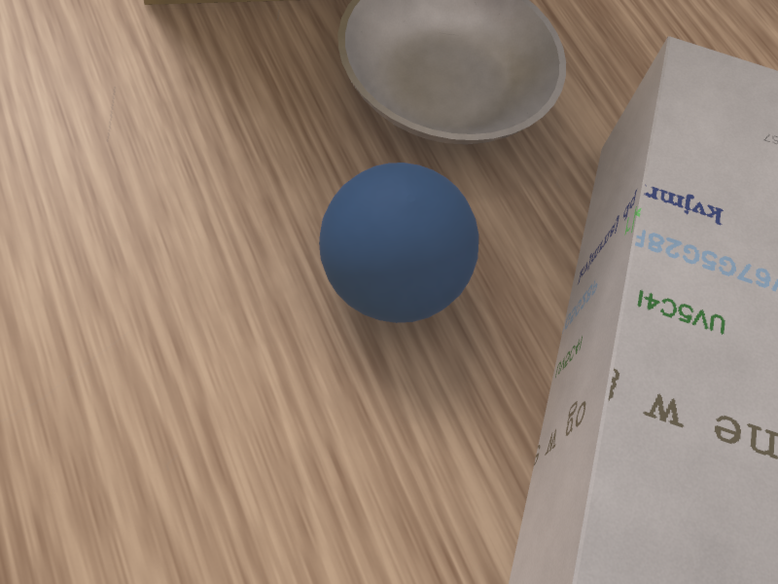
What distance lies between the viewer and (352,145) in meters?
0.328

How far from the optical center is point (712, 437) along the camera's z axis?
21.2cm

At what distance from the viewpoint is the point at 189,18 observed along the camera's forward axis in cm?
35.0

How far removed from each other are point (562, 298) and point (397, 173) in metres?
0.093

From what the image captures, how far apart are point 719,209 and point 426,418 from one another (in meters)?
0.121

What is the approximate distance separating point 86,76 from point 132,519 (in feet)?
0.618

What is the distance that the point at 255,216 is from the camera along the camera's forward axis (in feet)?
1.003

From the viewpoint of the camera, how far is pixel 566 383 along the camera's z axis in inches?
10.41

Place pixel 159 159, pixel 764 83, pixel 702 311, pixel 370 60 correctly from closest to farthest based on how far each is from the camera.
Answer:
pixel 702 311
pixel 764 83
pixel 159 159
pixel 370 60

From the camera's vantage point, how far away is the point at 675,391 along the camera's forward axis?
0.711 ft

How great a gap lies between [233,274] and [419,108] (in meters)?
0.112

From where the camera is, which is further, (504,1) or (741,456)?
(504,1)

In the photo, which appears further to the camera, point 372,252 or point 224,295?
point 224,295

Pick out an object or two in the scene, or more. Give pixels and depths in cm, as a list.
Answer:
- bowl (453, 65): 35.1 cm

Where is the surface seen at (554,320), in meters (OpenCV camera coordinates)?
(0.065, 0.011, 0.301)

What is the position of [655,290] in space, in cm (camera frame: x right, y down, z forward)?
(8.0, 0.0, 23.2)

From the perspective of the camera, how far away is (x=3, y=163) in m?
0.302

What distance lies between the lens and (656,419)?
0.212 m
